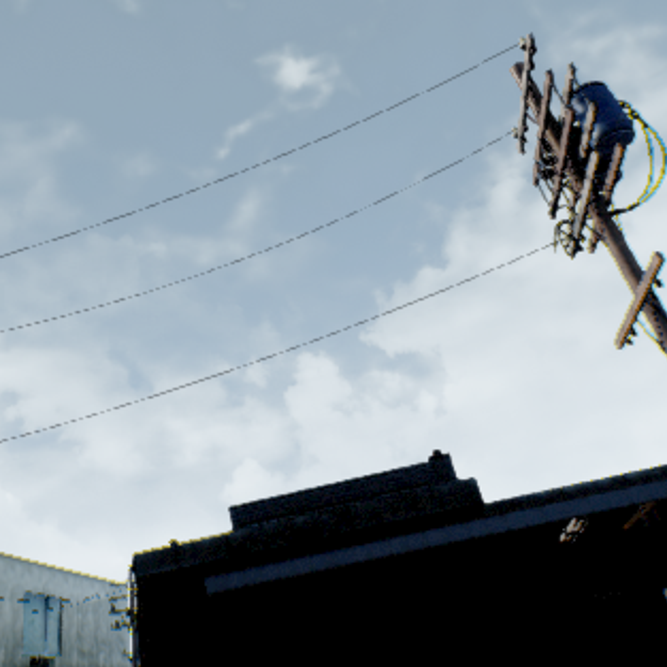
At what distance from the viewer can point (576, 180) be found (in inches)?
348

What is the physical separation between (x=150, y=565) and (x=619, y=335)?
15.8 metres

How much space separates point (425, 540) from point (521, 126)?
11.5m

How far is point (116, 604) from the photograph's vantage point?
40.0 metres

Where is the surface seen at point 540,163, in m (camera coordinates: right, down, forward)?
(2.88, -2.49, 9.86)

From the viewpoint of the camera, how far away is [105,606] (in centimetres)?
3859

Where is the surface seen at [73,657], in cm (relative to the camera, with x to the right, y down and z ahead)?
(-1266, 1514, 3420)

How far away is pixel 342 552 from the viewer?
60.7 feet

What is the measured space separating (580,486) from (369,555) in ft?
27.7

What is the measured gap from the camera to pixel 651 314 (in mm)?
8140

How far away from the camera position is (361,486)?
78.1ft

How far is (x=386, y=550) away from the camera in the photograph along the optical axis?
18.4 m

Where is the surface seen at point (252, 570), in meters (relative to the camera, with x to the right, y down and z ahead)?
(-2.23, 5.89, 18.63)

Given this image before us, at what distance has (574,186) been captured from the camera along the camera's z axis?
8.97 metres

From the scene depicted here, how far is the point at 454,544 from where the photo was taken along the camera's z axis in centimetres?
1958
